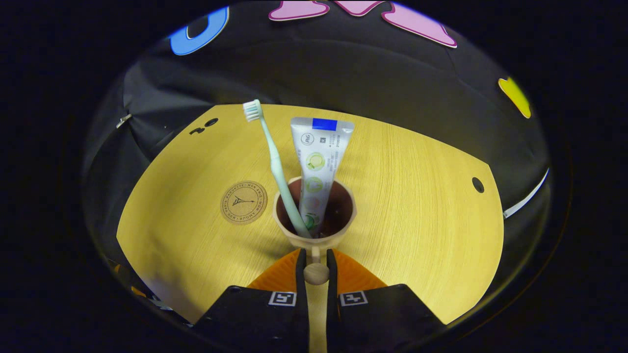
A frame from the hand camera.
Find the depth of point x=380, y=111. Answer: Depth: 35 centimetres.
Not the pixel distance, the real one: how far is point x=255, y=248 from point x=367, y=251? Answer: My estimate is 17 centimetres.
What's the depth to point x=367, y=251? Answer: Close to 20 centimetres.
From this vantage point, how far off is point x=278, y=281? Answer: The camera is 8 centimetres from point x=278, y=281.
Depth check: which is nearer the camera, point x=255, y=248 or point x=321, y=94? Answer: Point x=255, y=248 is the nearer one.
